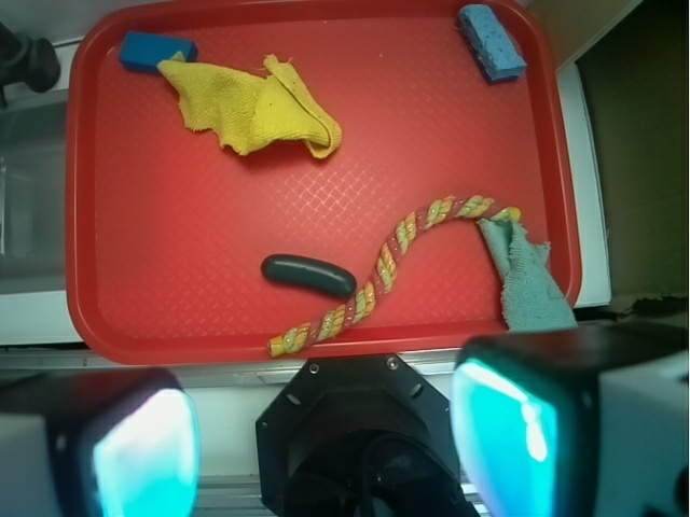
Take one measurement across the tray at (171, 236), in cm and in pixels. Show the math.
Real size ≈ 44.2 cm
Edges: (66, 187), (568, 163)
Size in pixels = √((568 - 66)² + (187 - 163)²) = 503 px
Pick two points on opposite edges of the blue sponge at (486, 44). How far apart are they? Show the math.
Real size ≈ 3.4 cm
Edges: (473, 52), (507, 33)
Size in pixels = √((507 - 473)² + (52 - 33)²) = 39 px
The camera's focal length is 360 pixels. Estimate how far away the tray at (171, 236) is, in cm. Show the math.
Depth = focal length · real size / size in pixels = 360 · 44.2 / 503 = 31.6 cm
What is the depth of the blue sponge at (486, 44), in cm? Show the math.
Depth = focal length · real size / size in pixels = 360 · 3.4 / 39 = 31.4 cm
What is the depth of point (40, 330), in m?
0.313
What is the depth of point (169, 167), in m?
0.311
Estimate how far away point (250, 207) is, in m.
0.311
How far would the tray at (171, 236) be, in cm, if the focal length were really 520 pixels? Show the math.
Depth = focal length · real size / size in pixels = 520 · 44.2 / 503 = 45.7 cm
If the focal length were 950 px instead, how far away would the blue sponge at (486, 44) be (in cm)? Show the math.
Depth = focal length · real size / size in pixels = 950 · 3.4 / 39 = 82.8 cm
